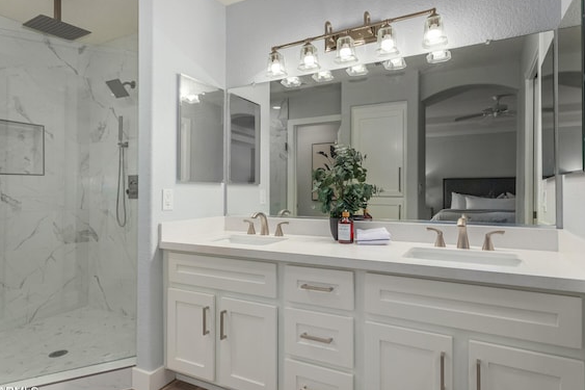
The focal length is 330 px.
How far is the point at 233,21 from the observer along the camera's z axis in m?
2.51

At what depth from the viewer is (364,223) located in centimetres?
201

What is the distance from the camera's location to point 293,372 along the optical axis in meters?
1.59

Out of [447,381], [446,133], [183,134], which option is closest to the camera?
[447,381]

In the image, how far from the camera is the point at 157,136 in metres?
2.00

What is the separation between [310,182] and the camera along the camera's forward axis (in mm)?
2226

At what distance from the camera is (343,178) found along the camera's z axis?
76.9 inches

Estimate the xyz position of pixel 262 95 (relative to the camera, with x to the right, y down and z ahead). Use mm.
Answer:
(-216, -720, 2394)

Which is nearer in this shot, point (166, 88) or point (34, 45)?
point (166, 88)

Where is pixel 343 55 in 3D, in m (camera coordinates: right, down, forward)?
(0.31, -0.85, 2.02)

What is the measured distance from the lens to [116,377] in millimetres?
1973

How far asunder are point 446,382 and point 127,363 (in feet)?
5.85

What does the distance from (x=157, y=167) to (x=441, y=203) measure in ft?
5.41

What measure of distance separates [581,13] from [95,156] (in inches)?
119

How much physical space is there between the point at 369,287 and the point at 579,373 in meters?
0.72

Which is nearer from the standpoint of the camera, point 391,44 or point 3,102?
point 391,44

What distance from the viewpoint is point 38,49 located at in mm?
2554

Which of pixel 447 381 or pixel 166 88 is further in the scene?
pixel 166 88

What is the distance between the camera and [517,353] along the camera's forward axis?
1.16 meters

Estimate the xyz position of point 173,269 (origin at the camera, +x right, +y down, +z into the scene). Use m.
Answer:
(-0.70, 0.44, 1.99)

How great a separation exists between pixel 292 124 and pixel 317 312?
4.18 feet

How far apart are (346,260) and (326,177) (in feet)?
2.21

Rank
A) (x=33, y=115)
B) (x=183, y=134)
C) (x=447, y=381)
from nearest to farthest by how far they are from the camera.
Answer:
(x=447, y=381), (x=183, y=134), (x=33, y=115)
